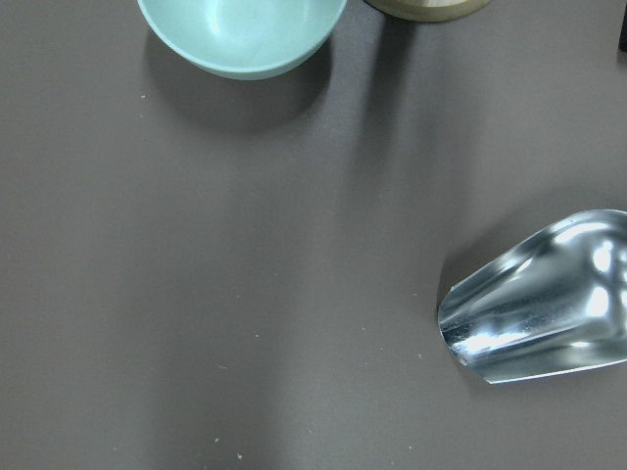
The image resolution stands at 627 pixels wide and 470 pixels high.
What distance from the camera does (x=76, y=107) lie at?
1.070ft

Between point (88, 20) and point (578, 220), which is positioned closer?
point (578, 220)

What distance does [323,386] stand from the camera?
316mm

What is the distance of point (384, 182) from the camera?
326 millimetres

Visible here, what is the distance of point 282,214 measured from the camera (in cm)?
32.4

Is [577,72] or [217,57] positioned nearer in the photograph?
[217,57]

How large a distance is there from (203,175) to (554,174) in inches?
9.99

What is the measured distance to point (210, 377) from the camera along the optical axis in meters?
0.316

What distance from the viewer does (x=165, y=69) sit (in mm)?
329

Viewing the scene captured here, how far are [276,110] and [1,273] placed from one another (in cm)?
22.6

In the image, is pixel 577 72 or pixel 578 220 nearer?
pixel 578 220

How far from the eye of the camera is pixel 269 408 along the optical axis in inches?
12.40

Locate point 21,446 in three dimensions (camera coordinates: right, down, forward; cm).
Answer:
(-20.2, 14.7, 31.0)

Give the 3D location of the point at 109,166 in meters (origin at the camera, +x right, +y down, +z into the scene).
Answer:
(-0.147, -0.048, 0.324)

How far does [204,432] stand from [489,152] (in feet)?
0.929

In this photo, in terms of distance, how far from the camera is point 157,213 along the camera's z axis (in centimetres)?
32.2

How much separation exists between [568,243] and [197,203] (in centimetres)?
25.7

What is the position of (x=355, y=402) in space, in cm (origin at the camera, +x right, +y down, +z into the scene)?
(2.8, 11.8, 31.6)

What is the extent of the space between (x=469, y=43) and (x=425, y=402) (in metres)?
0.262

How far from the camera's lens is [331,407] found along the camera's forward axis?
12.43 inches

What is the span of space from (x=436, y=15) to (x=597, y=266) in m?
0.209
